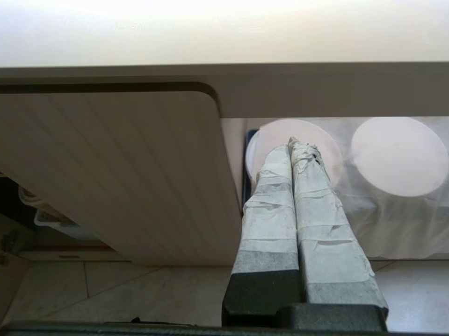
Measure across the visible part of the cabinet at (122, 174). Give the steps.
True size ~ 37.1 cm
Edges: (6, 175), (230, 174)
Apparent size = sqrt((230 - 6)**2 + (175 - 174)**2) = 224 px
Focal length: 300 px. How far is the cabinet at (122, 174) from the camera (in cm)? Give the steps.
Distance from the camera = focal length * true size / apparent size = 300 * 37.1 / 224 = 49.7 cm
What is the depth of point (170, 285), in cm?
102.6
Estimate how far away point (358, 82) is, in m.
0.32
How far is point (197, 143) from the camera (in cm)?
41.4
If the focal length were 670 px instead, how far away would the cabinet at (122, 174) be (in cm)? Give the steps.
Distance from the camera = focal length * true size / apparent size = 670 * 37.1 / 224 = 111.0 cm
